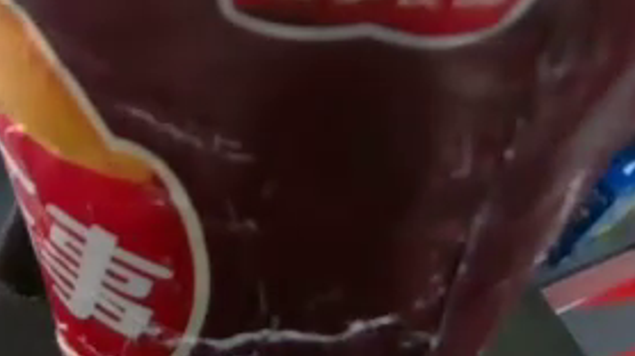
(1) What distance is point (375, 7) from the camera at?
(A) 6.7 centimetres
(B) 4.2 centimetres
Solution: (B) 4.2 centimetres
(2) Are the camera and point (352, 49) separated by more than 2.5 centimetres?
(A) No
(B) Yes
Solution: (B) Yes
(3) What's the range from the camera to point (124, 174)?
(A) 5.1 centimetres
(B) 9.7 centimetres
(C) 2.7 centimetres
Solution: (A) 5.1 centimetres
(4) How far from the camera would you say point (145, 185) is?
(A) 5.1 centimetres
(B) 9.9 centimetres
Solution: (A) 5.1 centimetres
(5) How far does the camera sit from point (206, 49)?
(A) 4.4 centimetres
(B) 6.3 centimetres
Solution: (A) 4.4 centimetres
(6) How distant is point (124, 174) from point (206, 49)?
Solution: 1.2 centimetres
